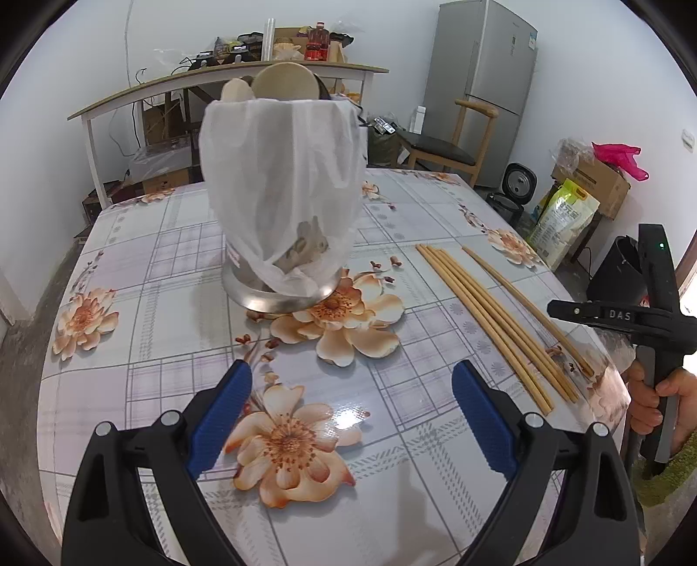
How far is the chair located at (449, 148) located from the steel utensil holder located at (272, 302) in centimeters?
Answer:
128.5
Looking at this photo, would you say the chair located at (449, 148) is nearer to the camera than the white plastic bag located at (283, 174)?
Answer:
No.
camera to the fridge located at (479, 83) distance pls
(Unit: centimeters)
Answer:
125.5
